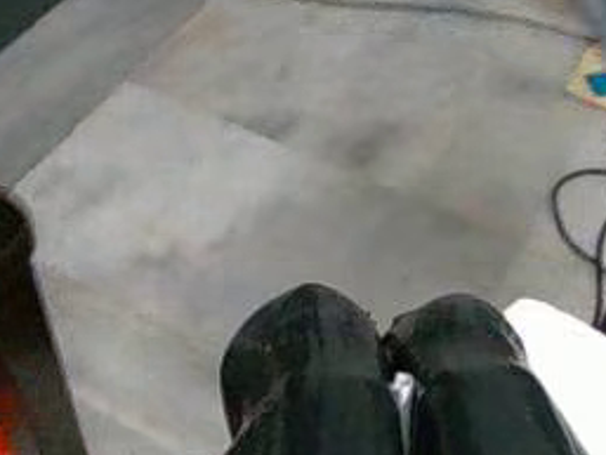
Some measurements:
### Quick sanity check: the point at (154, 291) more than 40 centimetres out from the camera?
Yes.

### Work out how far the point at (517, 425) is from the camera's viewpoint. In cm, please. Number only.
7

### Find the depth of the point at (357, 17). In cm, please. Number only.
127

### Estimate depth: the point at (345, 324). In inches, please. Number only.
4

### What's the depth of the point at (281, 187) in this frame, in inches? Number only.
42

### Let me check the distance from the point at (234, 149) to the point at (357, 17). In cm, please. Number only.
29

